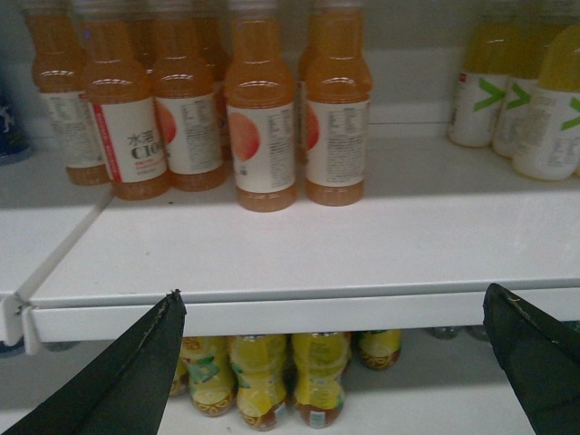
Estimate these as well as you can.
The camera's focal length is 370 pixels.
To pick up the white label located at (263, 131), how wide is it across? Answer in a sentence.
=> A grasp on the white label located at (263, 131) requires a jaw opening of about 58 mm.
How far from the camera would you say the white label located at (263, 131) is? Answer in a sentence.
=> The photo places the white label located at (263, 131) at a depth of 327 mm.
